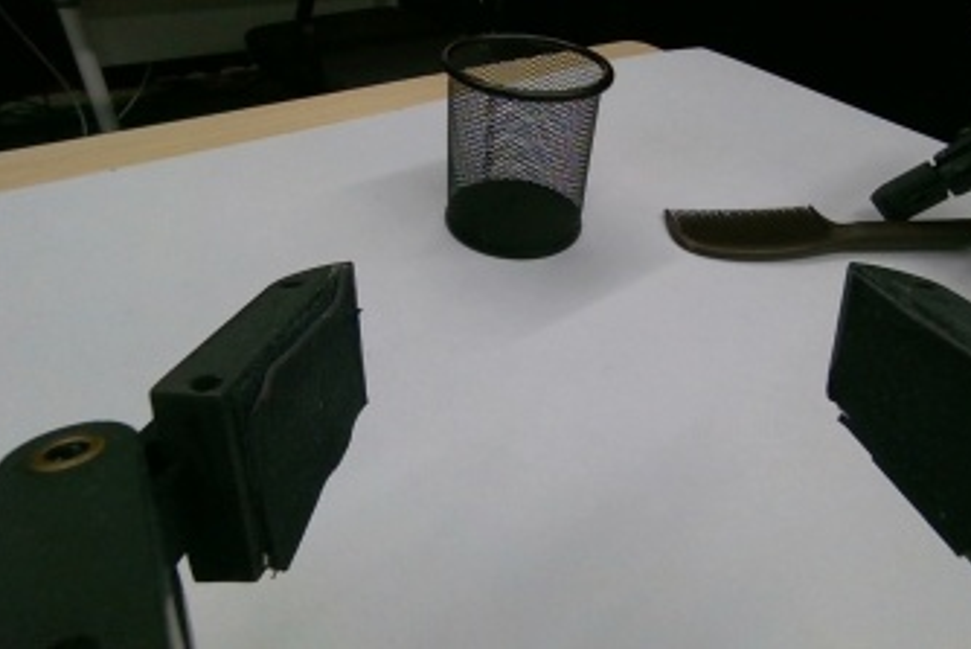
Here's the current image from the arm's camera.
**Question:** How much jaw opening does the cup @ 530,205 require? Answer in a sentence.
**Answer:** In reality, the cup @ 530,205 is 0.075 m wide.

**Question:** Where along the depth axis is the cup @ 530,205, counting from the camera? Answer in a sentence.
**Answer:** The depth of the cup @ 530,205 is 0.342 m.

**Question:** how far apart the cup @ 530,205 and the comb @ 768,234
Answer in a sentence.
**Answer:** A straight line from the cup @ 530,205 to the comb @ 768,234 would be 0.158 m long.

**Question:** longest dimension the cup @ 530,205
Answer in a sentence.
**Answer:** The estimated length of the cup @ 530,205 is 0.127 m.

